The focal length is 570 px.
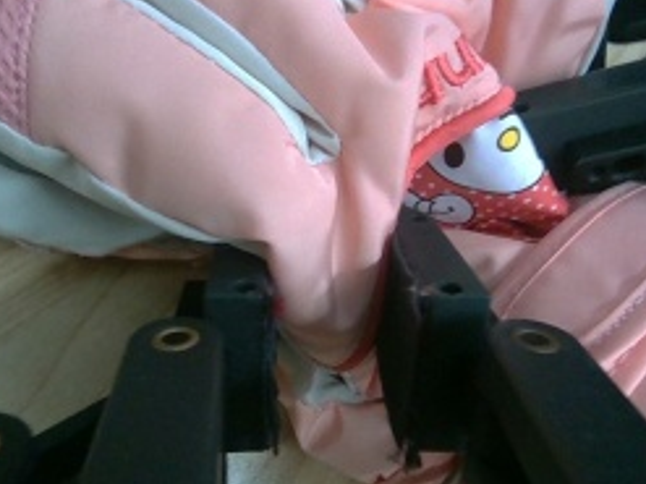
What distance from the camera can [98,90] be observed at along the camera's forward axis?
0.067 meters

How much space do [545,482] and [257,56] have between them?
6.0cm

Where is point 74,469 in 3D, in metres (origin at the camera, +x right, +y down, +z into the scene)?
(-0.028, 0.025, 0.061)

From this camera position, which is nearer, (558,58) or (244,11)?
(244,11)

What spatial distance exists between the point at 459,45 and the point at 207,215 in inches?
1.82

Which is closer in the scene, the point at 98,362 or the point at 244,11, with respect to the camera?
the point at 244,11

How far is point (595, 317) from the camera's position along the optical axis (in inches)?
3.35

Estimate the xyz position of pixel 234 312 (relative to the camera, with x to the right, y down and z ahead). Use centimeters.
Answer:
(-1.2, 0.9, 7.3)

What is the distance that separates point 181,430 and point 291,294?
0.032 m

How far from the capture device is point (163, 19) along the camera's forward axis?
7.0cm

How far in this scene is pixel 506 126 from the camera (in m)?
0.092

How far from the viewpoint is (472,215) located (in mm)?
99

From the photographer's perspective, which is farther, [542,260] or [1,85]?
[542,260]

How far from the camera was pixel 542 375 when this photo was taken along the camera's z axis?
65 mm

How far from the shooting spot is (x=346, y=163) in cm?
8.4

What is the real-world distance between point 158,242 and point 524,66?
0.220 ft

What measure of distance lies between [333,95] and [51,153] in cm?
3.9

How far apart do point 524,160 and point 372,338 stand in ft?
0.124

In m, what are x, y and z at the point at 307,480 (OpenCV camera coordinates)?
(-0.003, 0.048, 0.115)

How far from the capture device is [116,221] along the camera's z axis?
8.0cm

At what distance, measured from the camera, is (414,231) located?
91 mm
